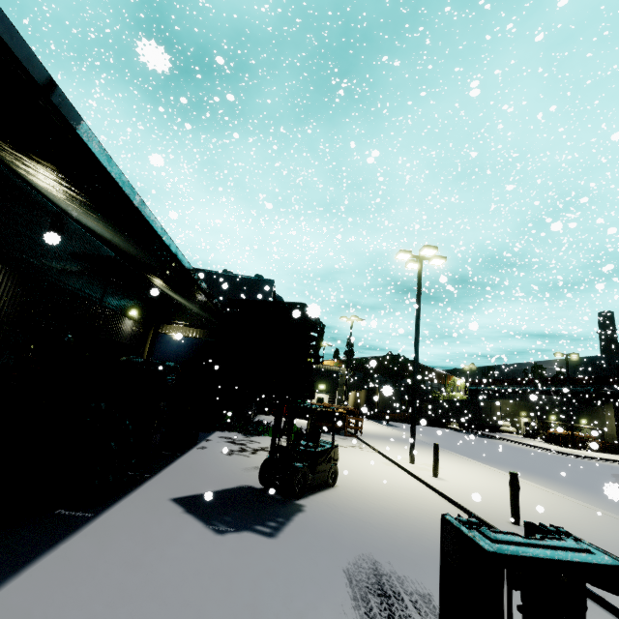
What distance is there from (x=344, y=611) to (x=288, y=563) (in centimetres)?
120

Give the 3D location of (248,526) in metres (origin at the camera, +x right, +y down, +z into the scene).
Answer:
(-1.18, 4.17, 5.94)

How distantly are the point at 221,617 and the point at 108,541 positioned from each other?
246 centimetres

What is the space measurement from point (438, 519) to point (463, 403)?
118 ft

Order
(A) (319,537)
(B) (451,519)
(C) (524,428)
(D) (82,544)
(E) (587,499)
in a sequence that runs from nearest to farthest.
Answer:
(B) (451,519) → (D) (82,544) → (A) (319,537) → (E) (587,499) → (C) (524,428)

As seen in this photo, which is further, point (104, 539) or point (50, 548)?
point (104, 539)

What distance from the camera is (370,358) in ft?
169

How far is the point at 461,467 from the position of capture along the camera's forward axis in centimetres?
1408

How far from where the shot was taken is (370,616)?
13.0 feet

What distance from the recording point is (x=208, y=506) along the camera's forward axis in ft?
21.8

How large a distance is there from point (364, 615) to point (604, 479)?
22.1 m

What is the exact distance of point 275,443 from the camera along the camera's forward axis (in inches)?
327

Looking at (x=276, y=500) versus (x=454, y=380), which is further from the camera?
(x=454, y=380)

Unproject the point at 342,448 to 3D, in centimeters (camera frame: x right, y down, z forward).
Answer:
(171, 713, 1591)

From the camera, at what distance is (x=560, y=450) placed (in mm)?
29516

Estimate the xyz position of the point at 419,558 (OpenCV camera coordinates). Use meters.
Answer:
(1.98, 4.50, 5.59)

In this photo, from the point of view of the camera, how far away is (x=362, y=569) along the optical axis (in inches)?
196

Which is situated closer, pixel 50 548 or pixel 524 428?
pixel 50 548

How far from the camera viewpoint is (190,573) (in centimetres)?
432

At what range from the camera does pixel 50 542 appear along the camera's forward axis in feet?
15.1

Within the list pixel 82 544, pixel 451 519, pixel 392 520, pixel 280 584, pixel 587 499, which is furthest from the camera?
pixel 587 499

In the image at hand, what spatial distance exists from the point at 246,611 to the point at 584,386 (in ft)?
164

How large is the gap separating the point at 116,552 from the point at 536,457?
28499 millimetres
